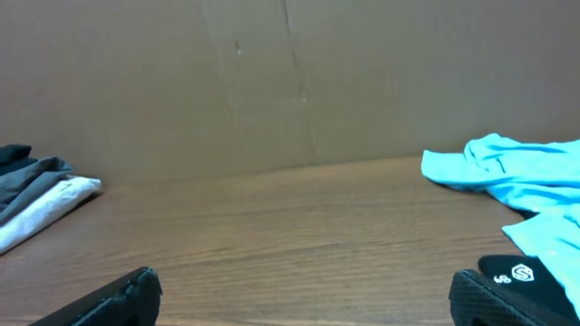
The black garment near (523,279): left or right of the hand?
Right

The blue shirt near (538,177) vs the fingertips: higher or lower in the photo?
Higher

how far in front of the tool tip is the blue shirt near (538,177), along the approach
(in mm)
290 mm

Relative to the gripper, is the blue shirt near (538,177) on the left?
No

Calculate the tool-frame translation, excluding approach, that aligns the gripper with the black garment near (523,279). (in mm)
Right by 205 mm, then down by 142 mm

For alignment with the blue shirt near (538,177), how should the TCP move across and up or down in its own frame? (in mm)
Right by 300 mm, then down by 102 mm

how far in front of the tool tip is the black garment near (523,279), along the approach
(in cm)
15.1 cm

